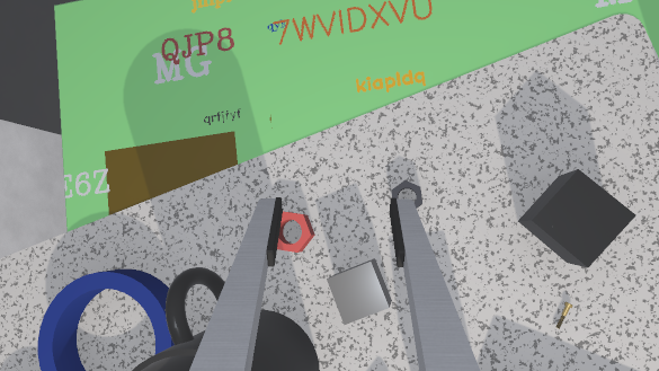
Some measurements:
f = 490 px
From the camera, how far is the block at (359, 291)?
The camera is 11.8 inches from the block at (359, 291).
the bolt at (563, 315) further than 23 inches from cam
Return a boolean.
false
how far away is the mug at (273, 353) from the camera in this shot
It's 10.6 inches away.
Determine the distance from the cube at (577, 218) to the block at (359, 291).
Just about 5.2 inches.
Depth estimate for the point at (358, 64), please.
It's roughly 13.5 inches from the lens.
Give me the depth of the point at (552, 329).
That's 12.0 inches.
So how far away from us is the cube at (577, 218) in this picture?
10.7 inches.
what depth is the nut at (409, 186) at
It's 12.6 inches away.
